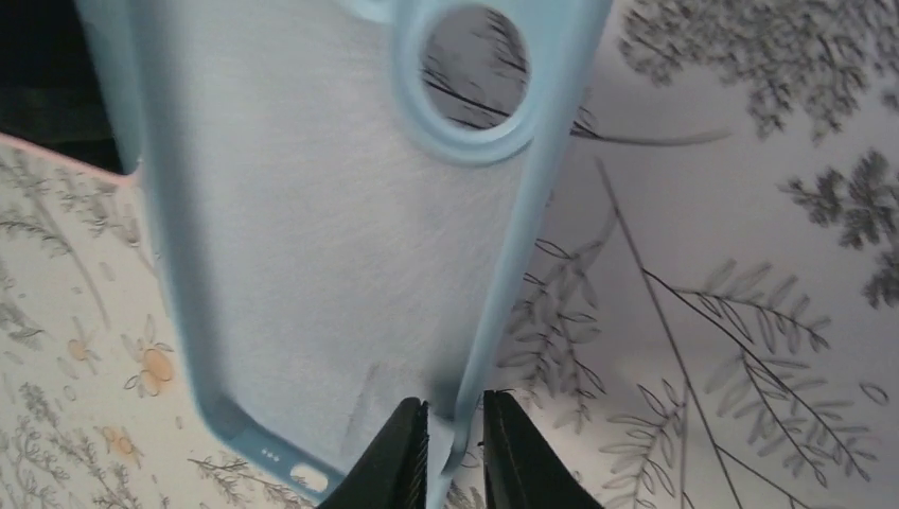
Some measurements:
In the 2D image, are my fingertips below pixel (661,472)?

No.

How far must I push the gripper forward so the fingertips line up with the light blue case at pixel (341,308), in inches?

Roughly 1.1in ahead of the tips.

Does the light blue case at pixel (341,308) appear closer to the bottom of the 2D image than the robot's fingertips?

No.

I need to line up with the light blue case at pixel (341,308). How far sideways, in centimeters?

Something like 3.1cm left.

